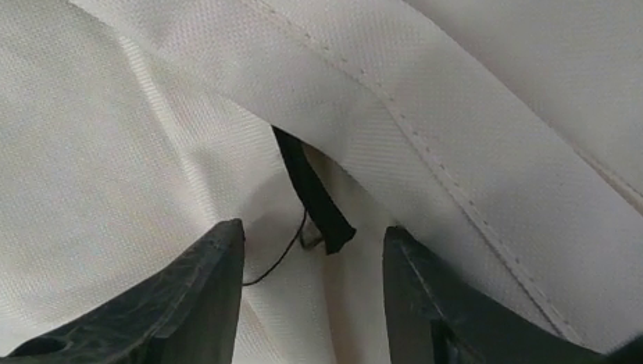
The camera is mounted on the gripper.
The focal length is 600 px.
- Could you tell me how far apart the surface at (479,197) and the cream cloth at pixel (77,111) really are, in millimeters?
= 106
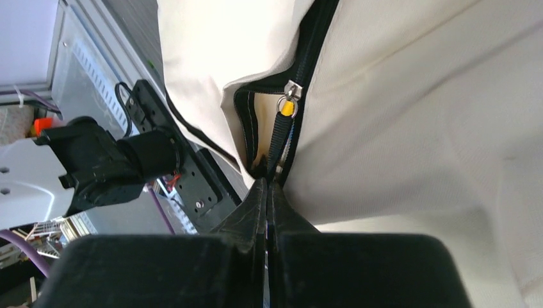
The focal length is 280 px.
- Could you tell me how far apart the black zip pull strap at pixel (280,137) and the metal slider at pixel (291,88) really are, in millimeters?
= 25
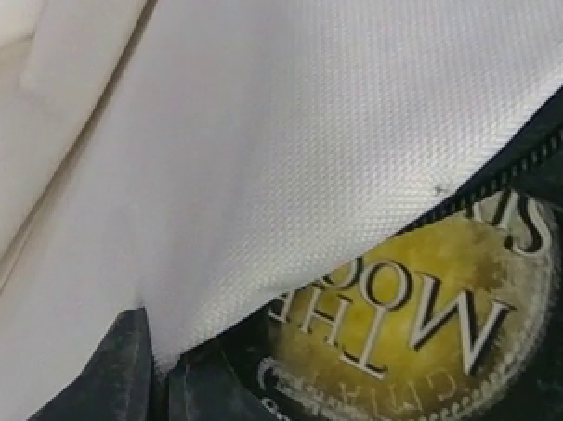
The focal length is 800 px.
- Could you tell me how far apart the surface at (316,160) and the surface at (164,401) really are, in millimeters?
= 49
